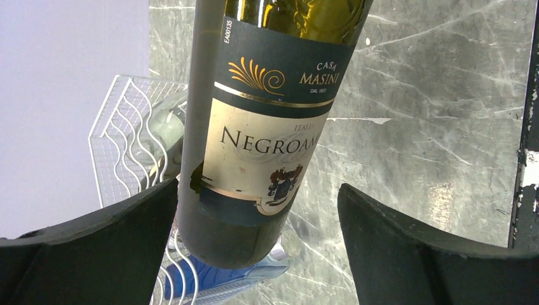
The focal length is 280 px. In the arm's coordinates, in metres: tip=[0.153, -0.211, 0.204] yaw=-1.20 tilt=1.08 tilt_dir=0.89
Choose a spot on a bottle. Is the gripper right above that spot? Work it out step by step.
Bottle: at (288, 39)
Going straight down, the gripper lands at: (257, 186)
Error right in the image ≈ 0.043 m
Error up in the image ≈ 0.059 m
Image right, in the arm's axes = (cos(yaw), sin(yaw)) = (cos(-1.20), sin(-1.20)) = (0.362, -0.932)
Image up, in the arm's axes = (-sin(yaw), cos(yaw)) = (0.932, 0.362)
Move = error right · image right + error up · image up = 0.043 · (0.362, -0.932) + 0.059 · (0.932, 0.362) = (0.071, -0.019) m
Goal = tip + move = (0.153, -0.211) + (0.071, -0.019) = (0.224, -0.230) m
Distance to move = √(0.071² + (-0.019)²) = 0.073 m
Lined up (within 0.02 m)? 0.073 ≥ 0.02, so no
